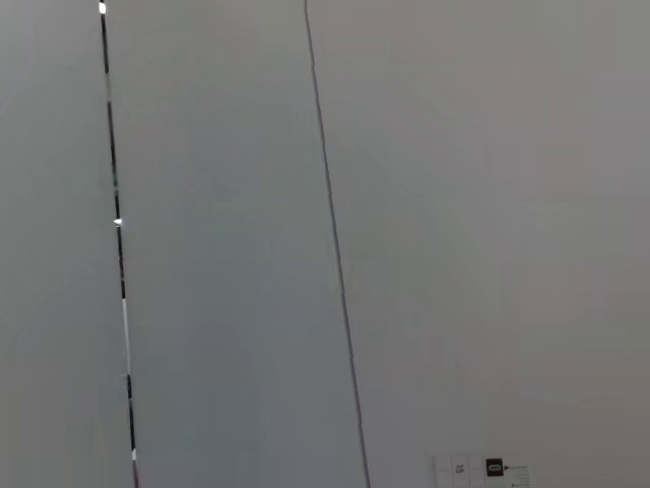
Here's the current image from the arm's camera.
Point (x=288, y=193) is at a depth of 55.1 centimeters.
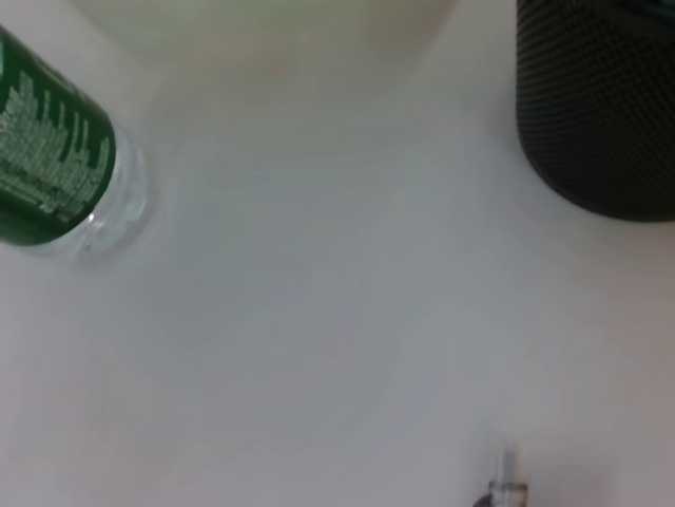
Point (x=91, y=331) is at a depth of 23.4 centimeters.
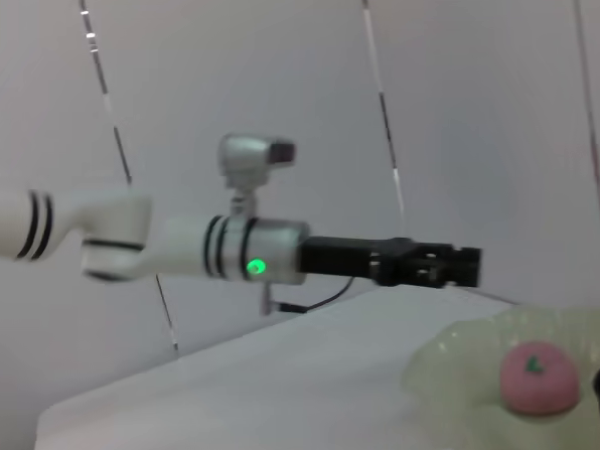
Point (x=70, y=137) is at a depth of 82.7 centimeters.
